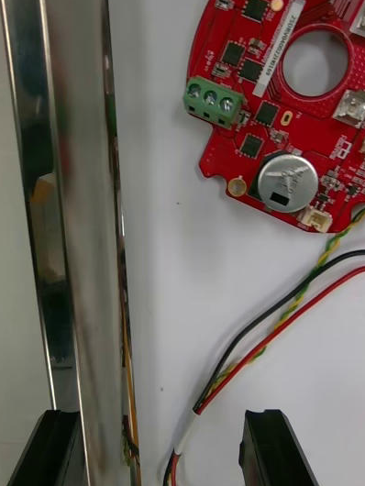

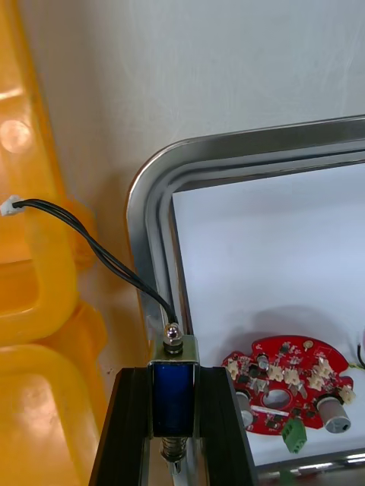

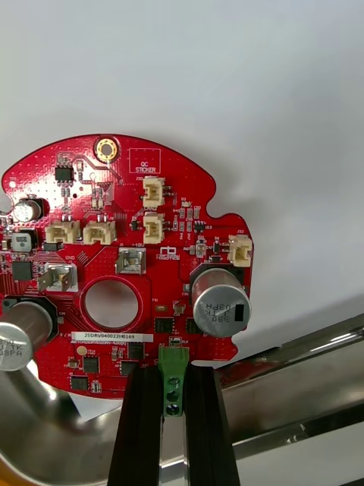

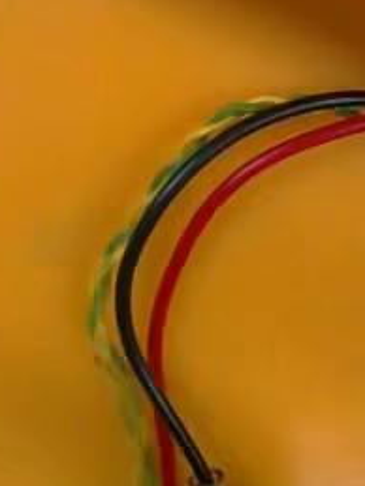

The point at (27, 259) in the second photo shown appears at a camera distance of 182 mm.
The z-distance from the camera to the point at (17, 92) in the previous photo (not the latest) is 96 mm.
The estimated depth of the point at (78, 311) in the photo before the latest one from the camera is 103 mm.
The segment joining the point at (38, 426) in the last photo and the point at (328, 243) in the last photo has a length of 48 mm.
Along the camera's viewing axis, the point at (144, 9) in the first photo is 111 mm out.
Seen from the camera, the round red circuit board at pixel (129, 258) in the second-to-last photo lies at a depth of 98 mm.
